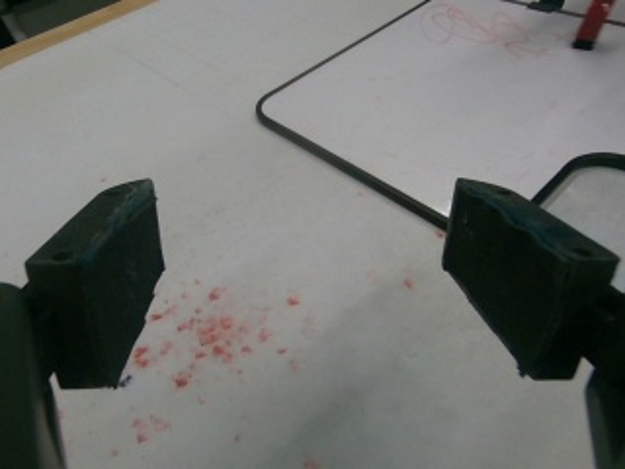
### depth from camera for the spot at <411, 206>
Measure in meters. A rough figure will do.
around 0.19 m

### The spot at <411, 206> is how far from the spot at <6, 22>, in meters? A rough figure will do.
around 1.67 m

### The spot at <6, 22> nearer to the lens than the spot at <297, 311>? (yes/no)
no

